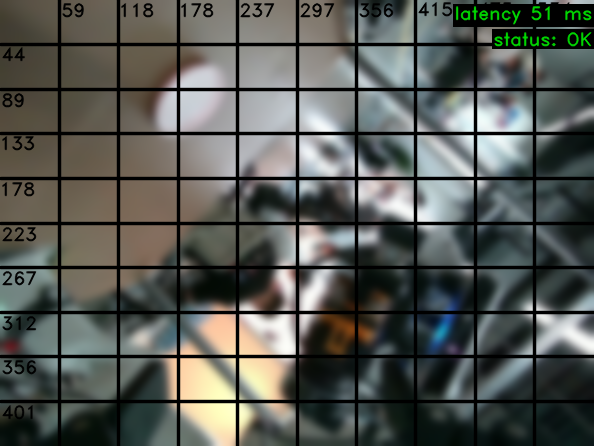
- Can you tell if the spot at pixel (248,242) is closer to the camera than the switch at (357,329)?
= no
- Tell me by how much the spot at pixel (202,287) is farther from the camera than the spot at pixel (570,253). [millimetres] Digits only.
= 1073
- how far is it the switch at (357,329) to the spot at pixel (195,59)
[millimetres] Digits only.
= 677
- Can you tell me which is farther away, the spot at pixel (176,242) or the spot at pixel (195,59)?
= spot at pixel (176,242)
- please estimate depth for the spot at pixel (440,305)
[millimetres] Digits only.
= 317
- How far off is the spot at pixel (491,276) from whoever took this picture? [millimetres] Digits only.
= 294
